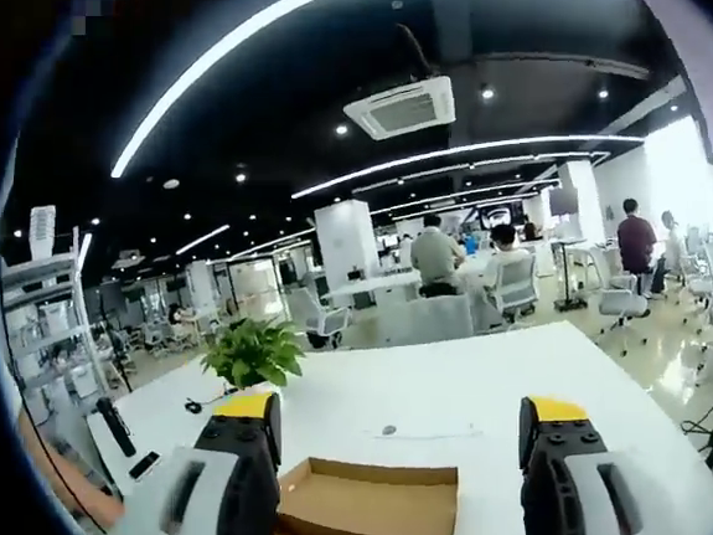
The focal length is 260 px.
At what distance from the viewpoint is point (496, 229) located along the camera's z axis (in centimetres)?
237.0

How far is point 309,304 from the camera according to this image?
291.3 cm

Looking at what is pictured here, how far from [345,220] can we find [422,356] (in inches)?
174.02

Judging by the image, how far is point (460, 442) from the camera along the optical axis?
0.462 metres

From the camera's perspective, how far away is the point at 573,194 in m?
2.502

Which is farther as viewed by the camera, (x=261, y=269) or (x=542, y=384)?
(x=261, y=269)

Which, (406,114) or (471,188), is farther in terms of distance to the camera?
(471,188)

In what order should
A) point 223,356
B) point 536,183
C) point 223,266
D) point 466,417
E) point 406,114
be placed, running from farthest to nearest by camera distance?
point 223,266 → point 536,183 → point 406,114 → point 223,356 → point 466,417

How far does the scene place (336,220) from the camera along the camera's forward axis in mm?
5261

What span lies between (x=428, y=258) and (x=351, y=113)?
1674 mm

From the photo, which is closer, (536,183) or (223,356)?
(223,356)

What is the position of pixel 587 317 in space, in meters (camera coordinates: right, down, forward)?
(2.763, 0.566, 2.216)

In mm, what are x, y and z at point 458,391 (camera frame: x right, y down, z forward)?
(298, 372, 680)

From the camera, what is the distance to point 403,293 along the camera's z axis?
10.676ft

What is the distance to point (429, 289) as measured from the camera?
9.028 feet

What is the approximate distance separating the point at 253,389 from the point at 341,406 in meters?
0.293

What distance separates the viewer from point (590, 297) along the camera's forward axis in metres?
2.642

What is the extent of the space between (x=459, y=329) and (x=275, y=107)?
100.53 inches

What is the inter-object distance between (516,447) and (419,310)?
3.264 ft

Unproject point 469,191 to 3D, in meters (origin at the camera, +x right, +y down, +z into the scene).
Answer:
(2.304, -1.615, 4.948)

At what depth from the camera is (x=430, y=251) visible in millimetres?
2694

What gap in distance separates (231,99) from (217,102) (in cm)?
13.4

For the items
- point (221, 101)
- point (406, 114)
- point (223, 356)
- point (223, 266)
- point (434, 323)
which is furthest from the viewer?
point (223, 266)
